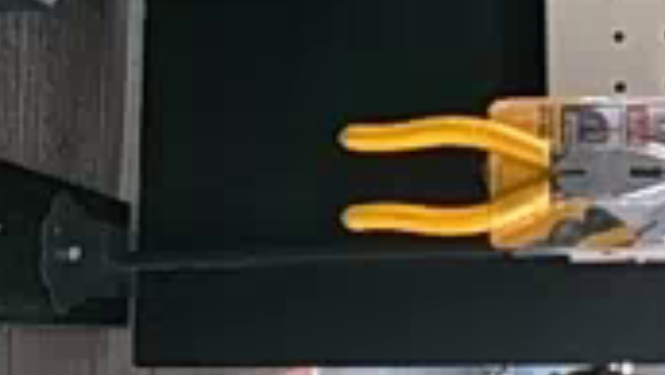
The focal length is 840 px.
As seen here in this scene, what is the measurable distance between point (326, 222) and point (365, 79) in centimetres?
9.2

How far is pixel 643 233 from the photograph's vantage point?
36.6 centimetres

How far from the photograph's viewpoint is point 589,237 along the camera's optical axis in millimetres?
370

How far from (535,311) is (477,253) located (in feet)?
0.186

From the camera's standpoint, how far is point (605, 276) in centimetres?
49.5

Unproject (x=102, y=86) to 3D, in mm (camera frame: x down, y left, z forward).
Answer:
(-60, 137, 540)

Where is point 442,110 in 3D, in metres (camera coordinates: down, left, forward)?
(-0.047, -0.069, 0.517)

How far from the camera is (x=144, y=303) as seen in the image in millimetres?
563

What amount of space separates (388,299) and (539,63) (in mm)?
172

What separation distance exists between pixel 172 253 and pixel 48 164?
91mm

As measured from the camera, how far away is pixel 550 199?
1.200 feet

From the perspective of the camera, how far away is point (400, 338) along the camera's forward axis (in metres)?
0.520

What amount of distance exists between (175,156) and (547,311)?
25.6 cm

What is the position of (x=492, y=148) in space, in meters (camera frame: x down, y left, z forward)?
(-0.017, -0.070, 0.360)

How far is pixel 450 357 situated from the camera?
510 millimetres

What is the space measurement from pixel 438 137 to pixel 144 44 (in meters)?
0.294

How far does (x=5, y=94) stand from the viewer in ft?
1.460

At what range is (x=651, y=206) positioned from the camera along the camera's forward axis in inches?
14.18
